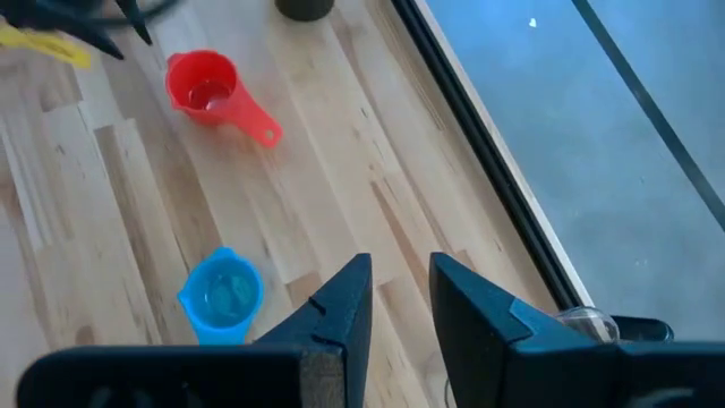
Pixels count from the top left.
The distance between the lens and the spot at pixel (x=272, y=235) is 41.2 centimetres.
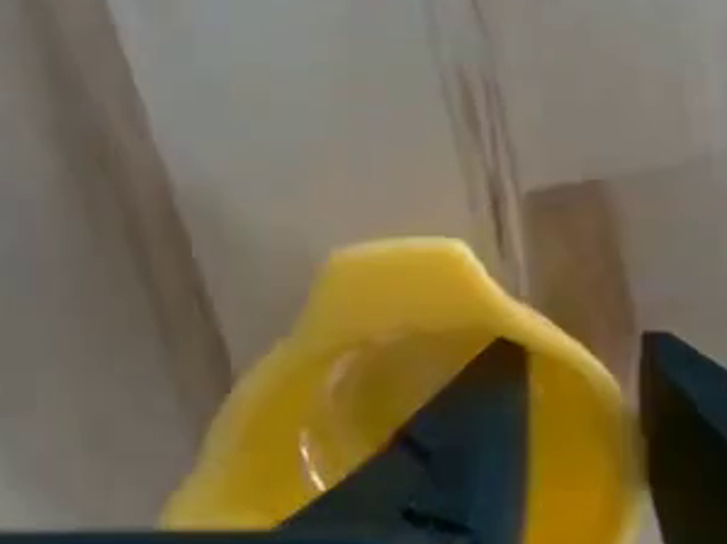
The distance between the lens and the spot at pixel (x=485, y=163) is 10.6 centimetres.
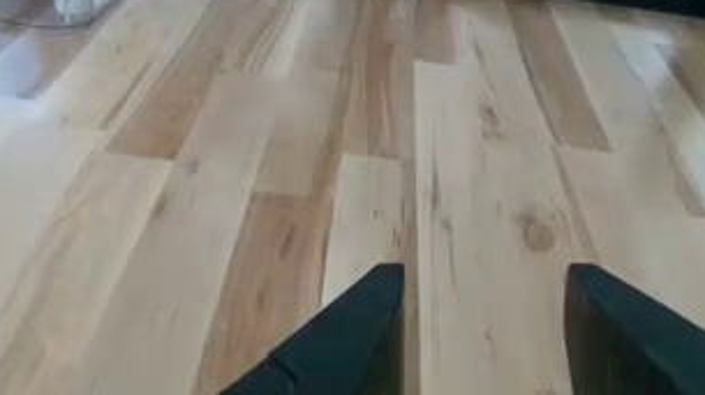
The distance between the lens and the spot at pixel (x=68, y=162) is 40.8 centimetres.
